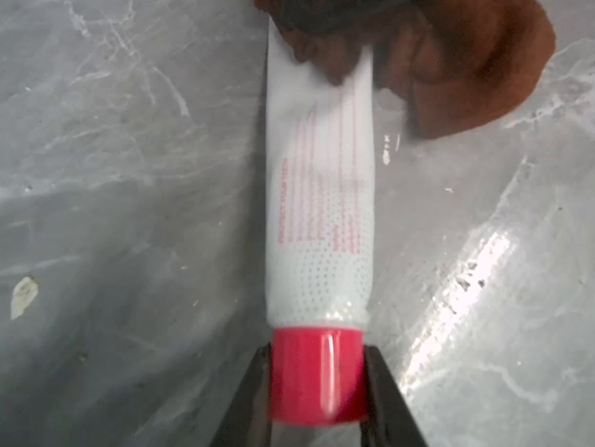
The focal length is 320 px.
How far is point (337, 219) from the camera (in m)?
0.108
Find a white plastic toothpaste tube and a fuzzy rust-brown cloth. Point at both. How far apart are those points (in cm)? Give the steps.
White plastic toothpaste tube: pixel (320, 123), depth ≈ 12.1 cm
Fuzzy rust-brown cloth: pixel (469, 40), depth ≈ 12.2 cm
Gap across the image ≈ 6.3 cm
Depth gap = 12.2 - 12.1 = 0.1 cm
Total distance = sqrt(gap across the image^2 + depth gap^2) = sqrt(6.3^2 + 0.1^2) = 6.3 cm
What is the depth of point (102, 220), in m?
0.128
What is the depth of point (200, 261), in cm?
12.6
